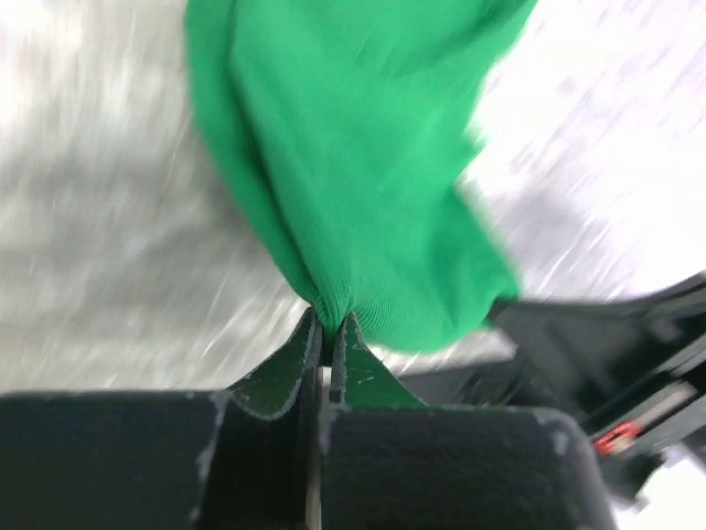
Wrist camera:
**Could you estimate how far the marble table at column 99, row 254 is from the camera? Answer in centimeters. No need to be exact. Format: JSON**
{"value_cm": 20}

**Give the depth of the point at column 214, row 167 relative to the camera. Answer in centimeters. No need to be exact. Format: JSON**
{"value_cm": 21}

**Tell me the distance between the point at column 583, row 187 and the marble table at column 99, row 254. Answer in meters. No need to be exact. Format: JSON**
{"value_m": 0.44}

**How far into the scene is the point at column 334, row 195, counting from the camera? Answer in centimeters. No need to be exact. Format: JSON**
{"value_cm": 24}

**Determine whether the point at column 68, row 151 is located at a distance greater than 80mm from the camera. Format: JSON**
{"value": true}

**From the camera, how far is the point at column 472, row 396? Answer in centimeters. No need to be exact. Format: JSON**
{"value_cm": 45}

